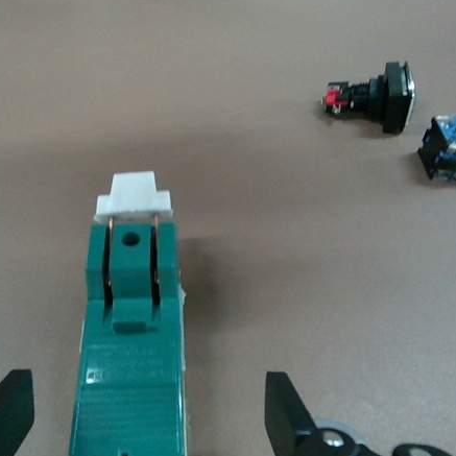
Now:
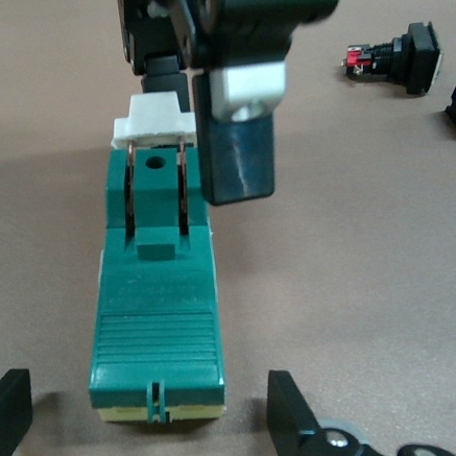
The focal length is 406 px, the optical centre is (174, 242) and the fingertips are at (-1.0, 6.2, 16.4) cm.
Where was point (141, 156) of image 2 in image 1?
[119, 231]
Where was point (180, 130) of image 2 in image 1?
[154, 208]
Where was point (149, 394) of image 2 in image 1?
out of view
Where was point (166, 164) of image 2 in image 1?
[140, 240]
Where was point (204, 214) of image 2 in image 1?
[174, 287]
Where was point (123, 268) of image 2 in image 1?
[101, 341]
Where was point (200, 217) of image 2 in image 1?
[171, 290]
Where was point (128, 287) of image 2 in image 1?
[105, 360]
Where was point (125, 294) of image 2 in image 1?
[102, 367]
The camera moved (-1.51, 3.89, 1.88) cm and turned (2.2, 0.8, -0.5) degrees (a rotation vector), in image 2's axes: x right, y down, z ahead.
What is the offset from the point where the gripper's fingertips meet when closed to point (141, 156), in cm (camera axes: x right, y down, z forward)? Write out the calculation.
In image 1: (119, 231)
Lens distortion: small
Corrected for the turn = (119, 231) rotated by (-2.2, -0.8, 0.5) degrees = (113, 246)
Parallax in y = 246 - 156 = 90 px
Pixels from centre = 246 - 242 = 4 px
Depth = (focal length * move down - pixels from centre * move ahead) / parallax = (406 * 3.89 - 4 * 1.88) / 90 = (1579.34 - 7.52) / 90 = 1571.82 / 90 = 17.5 cm
Right of the camera = (x - centre x) * depth / focal length = (141 - 174) * 17.5 / 406 = -1.4 cm
Down from the camera = (y - centre y) * depth / focal length = (156 - 242) * 17.5 / 406 = -3.7 cm
From the fingertips = (right, down, depth) - fingertips = (-1.4, -3.7, 17.5) - (-1.0, 6.2, 16.4) = (-0.4, -9.9, 1.1) cm
Between the fingers? no
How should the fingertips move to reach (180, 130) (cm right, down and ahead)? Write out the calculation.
In image 1: (154, 208)
Lens distortion: small
Corrected for the turn = (154, 208) rotated by (-2.2, -0.8, 0.5) degrees = (149, 223)
Parallax in y = 223 - 130 = 93 px
Pixels from centre = 223 - 242 = -19 px
Depth = (focal length * move down - pixels from centre * move ahead) / parallax = (406 * 3.89 - (-19) * 1.88) / 93 = (1579.34 - (-35.72)) / 93 = 1615.06 / 93 = 17.4 cm
Right of the camera = (x - centre x) * depth / focal length = (180 - 174) * 17.4 / 406 = 0.3 cm
Down from the camera = (y - centre y) * depth / focal length = (130 - 242) * 17.4 / 406 = -4.8 cm
From the fingertips = (right, down, depth) - fingertips = (0.3, -4.8, 17.4) - (-1.0, 6.2, 16.4) = (1.3, -11.0, 1.0) cm
Between the fingers? no
